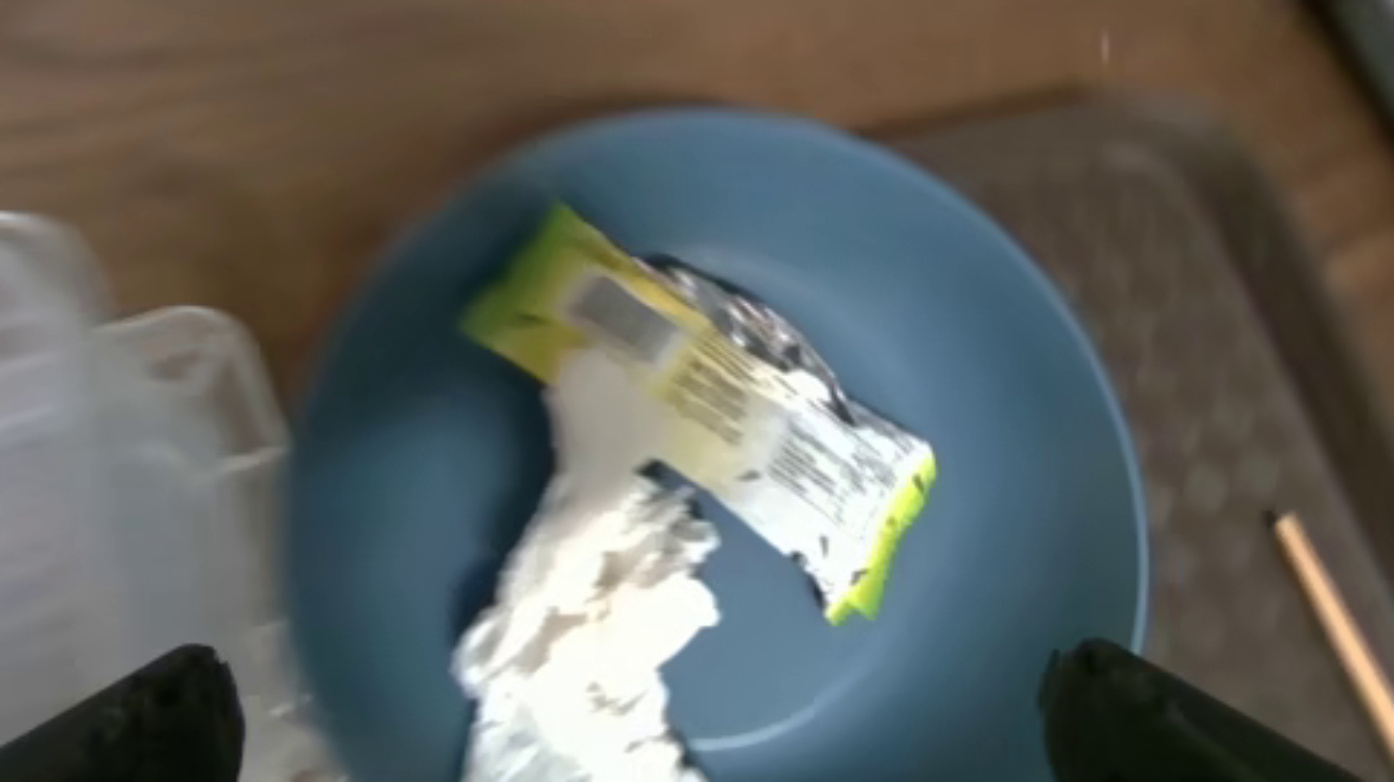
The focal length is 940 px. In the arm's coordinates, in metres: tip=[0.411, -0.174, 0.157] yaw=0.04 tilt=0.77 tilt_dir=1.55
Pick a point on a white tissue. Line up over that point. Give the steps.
White tissue: pixel (575, 769)
Going straight down, the gripper lands at: (594, 678)
Gap right in the image: about -0.004 m
Gap up in the image: about -0.020 m
Image right, in the arm's axes = (cos(yaw), sin(yaw)) = (cos(0.04), sin(0.04)) = (0.999, 0.040)
Image up, in the arm's axes = (-sin(yaw), cos(yaw)) = (-0.040, 0.999)
Move = gap right * image right + gap up * image up = -0.004 * (0.999, 0.040) + (-0.020) * (-0.040, 0.999) = (-0.003, -0.020) m
Goal = tip + move = (0.411, -0.174) + (-0.003, -0.020) = (0.408, -0.194) m
Distance to move = sqrt((-0.003)^2 + (-0.020)^2) = 0.02022 m
Lined up already (within 0.02 m)? 0.02022 >= 0.02, so no
